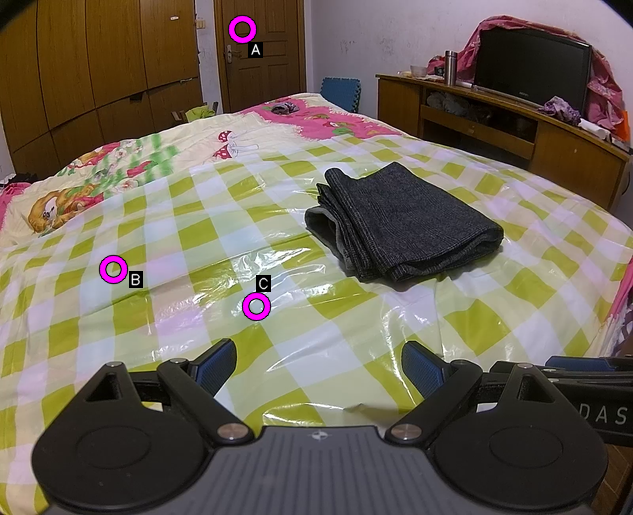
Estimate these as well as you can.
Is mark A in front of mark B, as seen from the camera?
no
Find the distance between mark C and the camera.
approx. 314 millimeters
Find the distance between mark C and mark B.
approx. 233 millimeters
